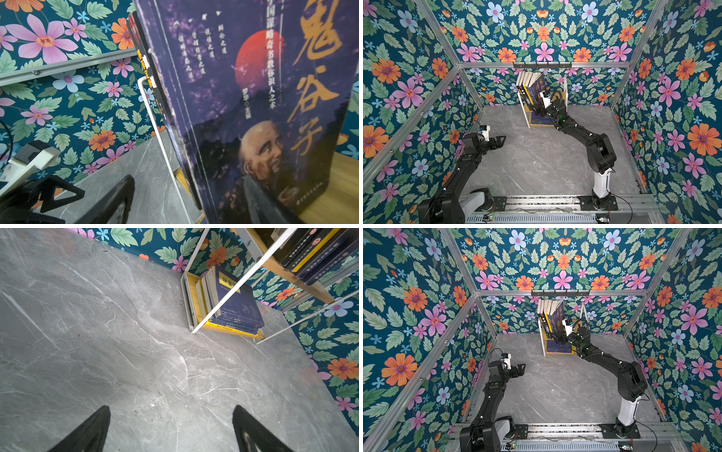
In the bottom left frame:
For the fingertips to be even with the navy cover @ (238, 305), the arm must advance 28.1 centimeters.
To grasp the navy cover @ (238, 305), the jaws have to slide right.
